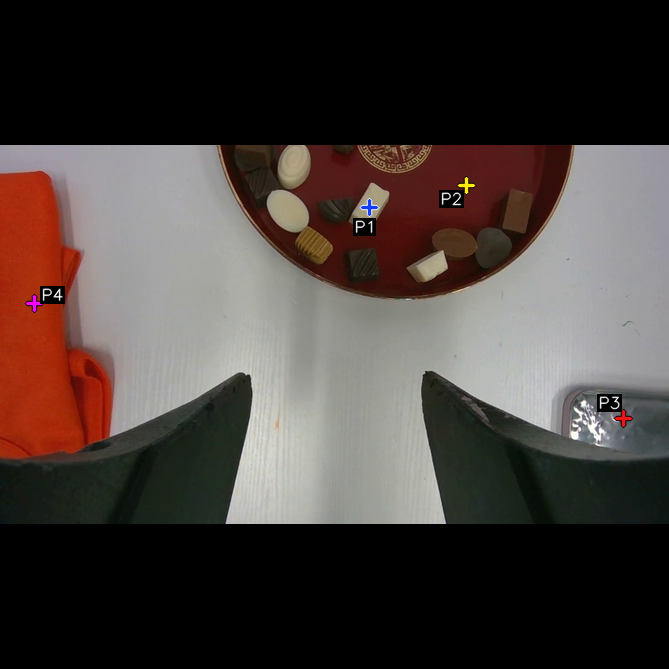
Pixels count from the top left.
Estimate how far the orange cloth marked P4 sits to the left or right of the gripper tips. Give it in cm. 23.4cm left.
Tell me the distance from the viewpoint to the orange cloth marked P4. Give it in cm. 26.2cm.
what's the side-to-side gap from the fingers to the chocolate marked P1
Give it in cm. 2.8cm right.
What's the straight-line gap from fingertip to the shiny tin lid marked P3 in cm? 30.9cm.
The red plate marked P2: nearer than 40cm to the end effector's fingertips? Yes.
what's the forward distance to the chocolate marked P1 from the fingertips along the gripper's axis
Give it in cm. 18.2cm.
